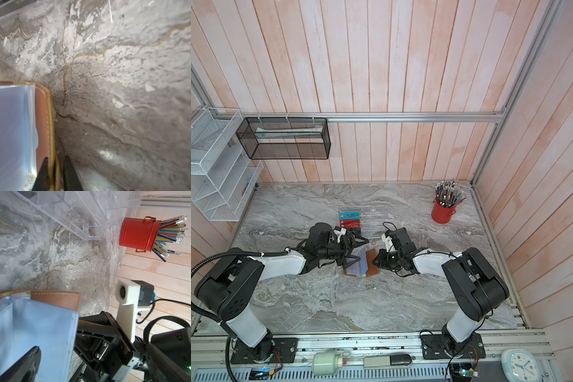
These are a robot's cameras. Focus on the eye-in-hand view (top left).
Can you estimate how far the surface at column 155, row 4 is from the surface at column 157, row 144 (centimeters)? Digits only.

7.3

Depth to the surface at column 155, row 4, please. Measure in centimeters. Digits only.

8.0

Let me know the depth of the surface at column 14, row 186. Measure in centimeters. Digits only.

9.1

Let me know the depth of the surface at column 118, row 10. Measure in centimeters. Digits only.

8.6

So how far away from us is the surface at column 119, row 126 in this picture (centimeters)? Digits only.

9.3

Could you check if the surface at column 157, row 144 is closer to the camera than 10 cm? (yes/no)

Yes.

How far does the surface at column 14, row 186 sit from the surface at column 119, row 126 (centimeters)? Digits only.

9.7

